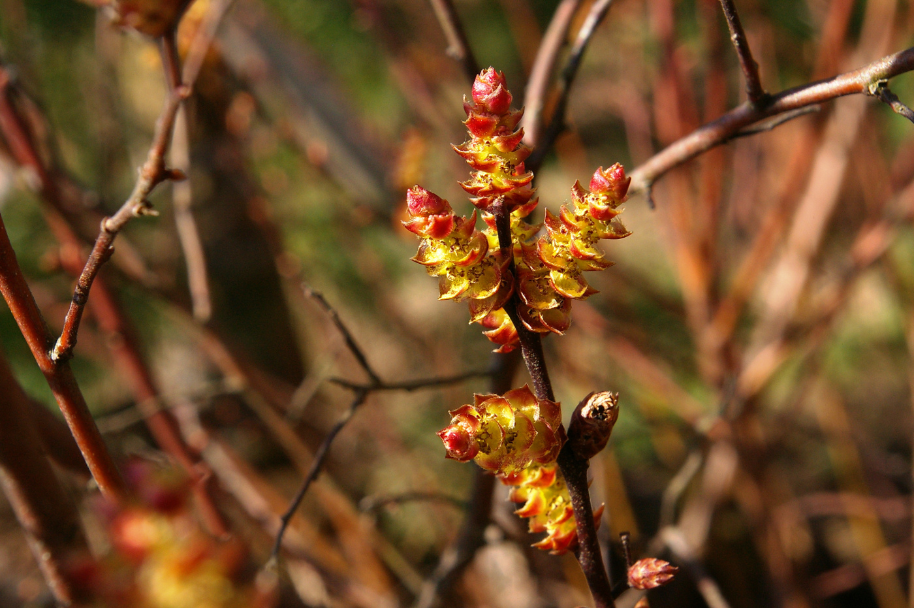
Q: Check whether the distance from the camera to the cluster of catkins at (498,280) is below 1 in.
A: No
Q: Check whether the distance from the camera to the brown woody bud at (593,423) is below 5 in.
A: Yes
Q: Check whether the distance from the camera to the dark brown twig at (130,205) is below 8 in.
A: Yes
